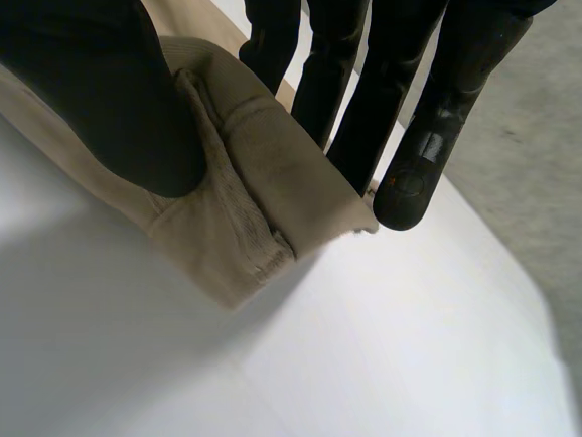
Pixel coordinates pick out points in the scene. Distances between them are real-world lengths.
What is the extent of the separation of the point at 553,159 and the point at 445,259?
0.28 m

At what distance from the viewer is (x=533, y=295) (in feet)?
1.93

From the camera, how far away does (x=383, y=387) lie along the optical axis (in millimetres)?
249

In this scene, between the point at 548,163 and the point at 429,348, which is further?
the point at 548,163

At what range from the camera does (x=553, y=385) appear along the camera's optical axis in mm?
437

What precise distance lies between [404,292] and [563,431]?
0.23 metres

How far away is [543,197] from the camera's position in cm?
58.6

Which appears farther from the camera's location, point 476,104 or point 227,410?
point 476,104

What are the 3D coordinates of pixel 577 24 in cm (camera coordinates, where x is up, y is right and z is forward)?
(24.3, 35.8, 50.3)

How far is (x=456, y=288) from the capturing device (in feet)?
1.32

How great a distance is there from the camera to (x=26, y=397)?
12.9cm

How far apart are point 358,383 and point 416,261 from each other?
0.17 m

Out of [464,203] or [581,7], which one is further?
[464,203]

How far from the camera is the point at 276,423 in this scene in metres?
0.19

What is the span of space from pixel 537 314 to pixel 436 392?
34.7 centimetres

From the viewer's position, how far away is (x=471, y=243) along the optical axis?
531mm

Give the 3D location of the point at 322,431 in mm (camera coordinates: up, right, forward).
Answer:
(-108, 16, 201)

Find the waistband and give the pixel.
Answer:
[241,191]
